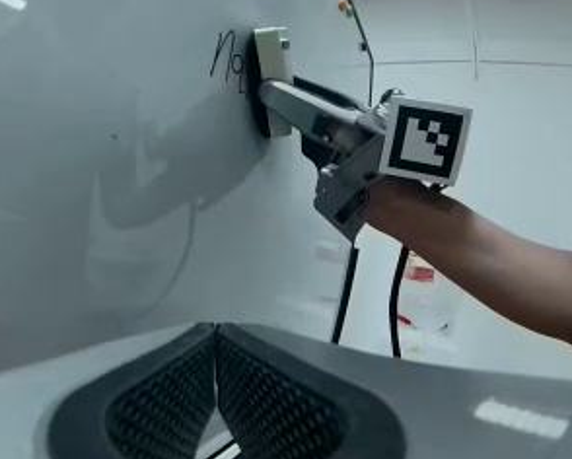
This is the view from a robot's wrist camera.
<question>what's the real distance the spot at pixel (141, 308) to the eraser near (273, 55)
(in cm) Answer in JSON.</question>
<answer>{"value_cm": 25.2}</answer>
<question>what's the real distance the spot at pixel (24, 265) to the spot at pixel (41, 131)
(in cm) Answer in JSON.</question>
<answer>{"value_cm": 7.7}</answer>
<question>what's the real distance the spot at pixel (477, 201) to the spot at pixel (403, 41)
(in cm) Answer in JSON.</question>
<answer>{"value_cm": 98.9}</answer>
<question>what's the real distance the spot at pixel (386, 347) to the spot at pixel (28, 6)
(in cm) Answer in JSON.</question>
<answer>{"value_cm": 149.0}</answer>
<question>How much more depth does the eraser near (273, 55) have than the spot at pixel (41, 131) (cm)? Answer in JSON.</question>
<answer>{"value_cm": 13.2}</answer>
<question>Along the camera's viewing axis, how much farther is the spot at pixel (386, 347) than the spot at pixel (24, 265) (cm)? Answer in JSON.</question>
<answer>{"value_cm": 118.1}</answer>
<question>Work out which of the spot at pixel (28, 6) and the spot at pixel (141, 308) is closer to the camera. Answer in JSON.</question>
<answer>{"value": "spot at pixel (28, 6)"}</answer>
